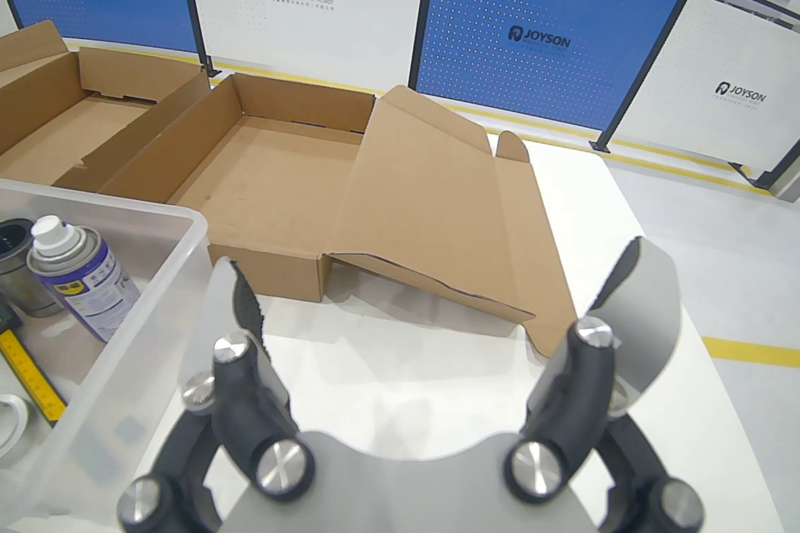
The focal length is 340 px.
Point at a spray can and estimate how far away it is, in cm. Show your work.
Location: (73, 260)
Edge pixels: (56, 295), (107, 245)
Size in pixels = sqrt((107 - 56)^2 + (295 - 245)^2) = 71 px
Real size ≈ 4.5 cm
Distance = focal length * real size / size in pixels = 340 * 4.5 / 71 = 21.5 cm
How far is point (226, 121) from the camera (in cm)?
47.1
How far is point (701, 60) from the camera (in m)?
2.005
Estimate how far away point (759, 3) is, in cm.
180.2
